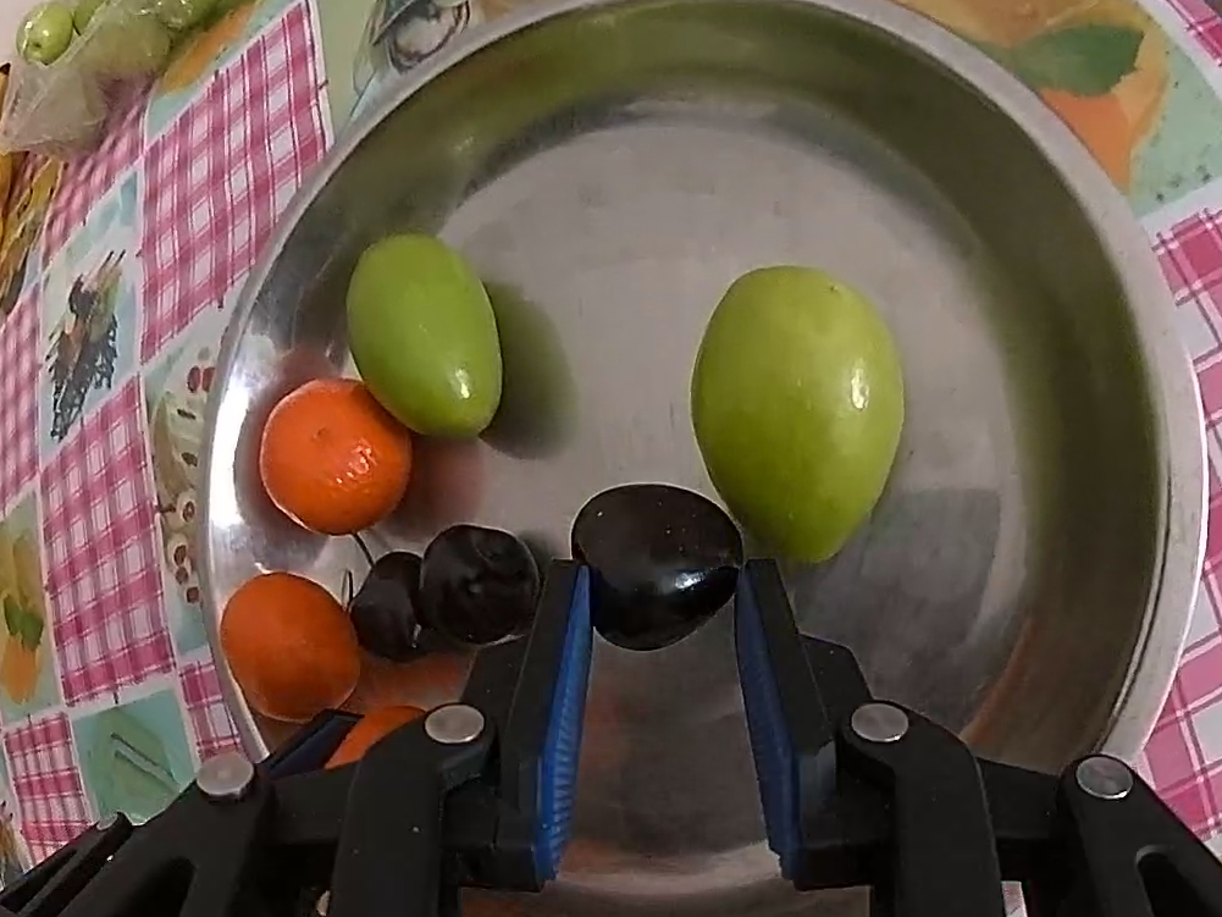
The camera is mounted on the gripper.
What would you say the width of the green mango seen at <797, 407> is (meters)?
0.039 m
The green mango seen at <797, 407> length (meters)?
0.055 m
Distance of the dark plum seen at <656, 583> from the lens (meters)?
0.119 m
